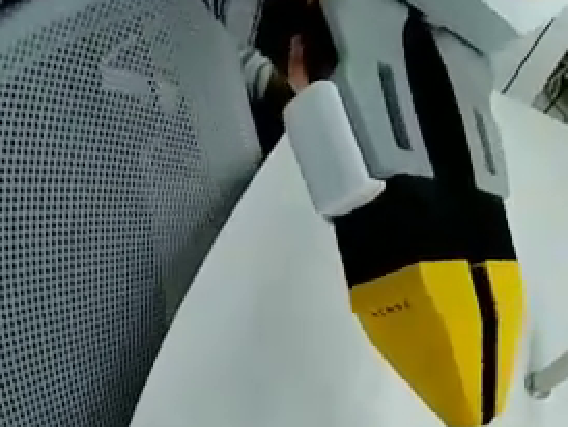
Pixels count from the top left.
> Point (544, 160) nearer to the lens than point (258, 270)?
No
> Check whether the distance from the camera to point (546, 378) exceeds 50 cm.
No
> Compute the depth of point (426, 23) in camera coordinates. Measure in centimetres.
13.3
